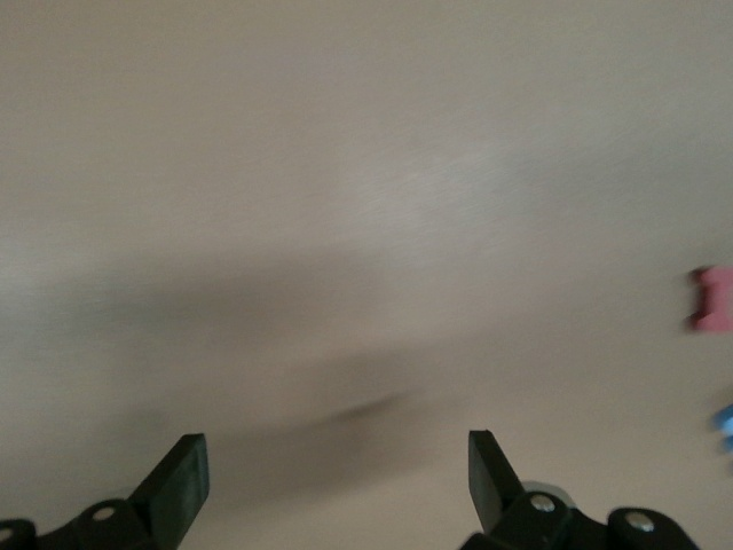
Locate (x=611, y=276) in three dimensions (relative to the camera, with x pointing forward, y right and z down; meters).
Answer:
(0.215, 0.118, 0.000)

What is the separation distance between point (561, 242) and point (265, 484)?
7.07 inches

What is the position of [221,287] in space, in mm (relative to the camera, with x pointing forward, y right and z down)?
(197, -66, 5)

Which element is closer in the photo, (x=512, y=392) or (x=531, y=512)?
(x=531, y=512)

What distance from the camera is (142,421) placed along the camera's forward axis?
0.645 feet

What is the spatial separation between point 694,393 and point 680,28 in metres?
0.18

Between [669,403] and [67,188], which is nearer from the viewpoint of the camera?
[67,188]

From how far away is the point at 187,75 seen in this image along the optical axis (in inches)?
7.54

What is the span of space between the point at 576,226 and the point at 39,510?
0.28m

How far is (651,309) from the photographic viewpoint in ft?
0.71

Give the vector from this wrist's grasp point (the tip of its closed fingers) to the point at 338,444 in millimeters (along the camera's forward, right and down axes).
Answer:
(42, -3, 18)

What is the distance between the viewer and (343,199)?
0.658 feet

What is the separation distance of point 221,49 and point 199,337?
0.13m

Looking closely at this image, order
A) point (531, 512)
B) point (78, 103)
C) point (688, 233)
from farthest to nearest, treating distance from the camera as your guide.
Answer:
1. point (688, 233)
2. point (78, 103)
3. point (531, 512)

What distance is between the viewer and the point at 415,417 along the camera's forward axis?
0.21 m

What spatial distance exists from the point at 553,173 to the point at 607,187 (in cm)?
2.8

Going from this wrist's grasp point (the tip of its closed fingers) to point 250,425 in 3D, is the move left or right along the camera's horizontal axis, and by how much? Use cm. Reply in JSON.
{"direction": "left", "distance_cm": 4.3}

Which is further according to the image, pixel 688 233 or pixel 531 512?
pixel 688 233

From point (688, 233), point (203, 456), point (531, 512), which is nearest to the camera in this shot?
point (531, 512)

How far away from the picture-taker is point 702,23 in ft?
0.70

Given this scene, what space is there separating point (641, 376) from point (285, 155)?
203mm

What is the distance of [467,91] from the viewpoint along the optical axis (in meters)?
0.20

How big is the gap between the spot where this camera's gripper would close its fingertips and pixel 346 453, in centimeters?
4.8

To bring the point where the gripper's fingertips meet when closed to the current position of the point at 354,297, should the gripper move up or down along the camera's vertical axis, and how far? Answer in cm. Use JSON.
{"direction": "up", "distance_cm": 5.0}

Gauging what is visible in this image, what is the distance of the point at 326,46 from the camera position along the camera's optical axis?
0.20 metres

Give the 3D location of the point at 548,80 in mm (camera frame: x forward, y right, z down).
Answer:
(207, 84, -92)

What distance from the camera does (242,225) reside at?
19.7 cm
